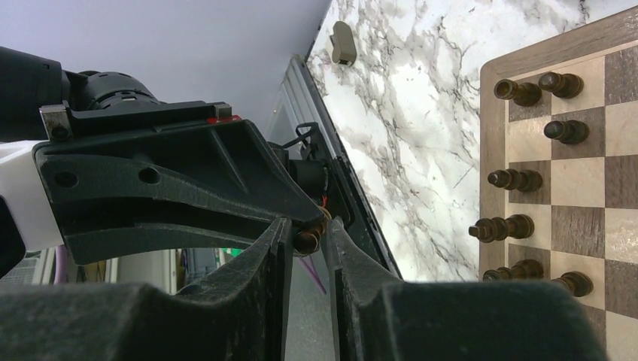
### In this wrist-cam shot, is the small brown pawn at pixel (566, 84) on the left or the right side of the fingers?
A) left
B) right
B)

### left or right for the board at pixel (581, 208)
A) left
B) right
B)

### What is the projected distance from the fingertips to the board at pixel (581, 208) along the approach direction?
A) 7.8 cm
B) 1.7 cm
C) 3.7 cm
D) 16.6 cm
C)

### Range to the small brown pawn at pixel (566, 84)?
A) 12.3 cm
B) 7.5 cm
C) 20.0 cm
C)

